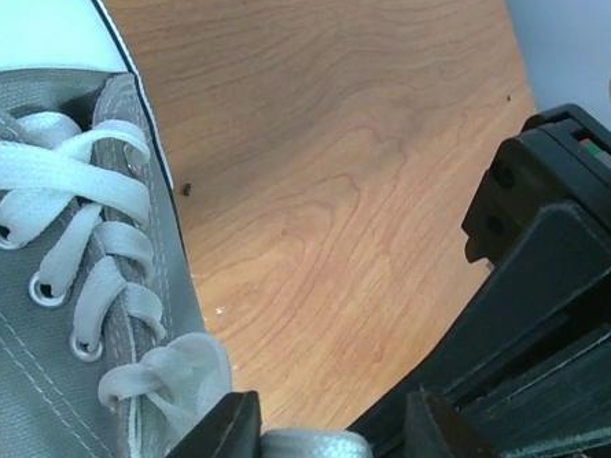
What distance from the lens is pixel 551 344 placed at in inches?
4.26

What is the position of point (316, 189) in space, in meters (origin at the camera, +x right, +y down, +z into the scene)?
(0.006, -0.020, 0.277)

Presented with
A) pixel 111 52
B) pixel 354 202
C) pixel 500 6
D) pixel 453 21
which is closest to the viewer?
pixel 111 52

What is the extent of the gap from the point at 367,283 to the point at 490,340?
197mm

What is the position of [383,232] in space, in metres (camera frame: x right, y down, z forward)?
(0.047, 0.002, 0.318)

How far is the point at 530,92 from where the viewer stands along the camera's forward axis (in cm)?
55.2

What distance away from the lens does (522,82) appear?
53.7cm

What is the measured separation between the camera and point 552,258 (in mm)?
108

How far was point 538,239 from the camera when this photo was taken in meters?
0.111

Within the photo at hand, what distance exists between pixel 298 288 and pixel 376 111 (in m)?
0.132

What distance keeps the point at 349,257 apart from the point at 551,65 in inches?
17.57

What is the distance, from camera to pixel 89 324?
12.5 centimetres

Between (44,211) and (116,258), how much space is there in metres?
0.019

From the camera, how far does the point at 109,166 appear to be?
0.140 meters

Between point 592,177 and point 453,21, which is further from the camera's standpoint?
point 453,21

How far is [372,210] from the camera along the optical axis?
0.312 meters

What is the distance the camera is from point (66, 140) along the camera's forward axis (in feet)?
0.429

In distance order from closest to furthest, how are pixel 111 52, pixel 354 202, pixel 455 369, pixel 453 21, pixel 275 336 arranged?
pixel 455 369 < pixel 111 52 < pixel 275 336 < pixel 354 202 < pixel 453 21

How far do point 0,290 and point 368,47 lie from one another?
26.6 cm

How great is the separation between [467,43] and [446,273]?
207 millimetres

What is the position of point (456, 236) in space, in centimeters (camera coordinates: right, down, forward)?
(11.1, 0.6, 38.8)

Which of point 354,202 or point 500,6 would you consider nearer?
point 354,202

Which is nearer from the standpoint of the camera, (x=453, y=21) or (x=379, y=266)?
(x=379, y=266)
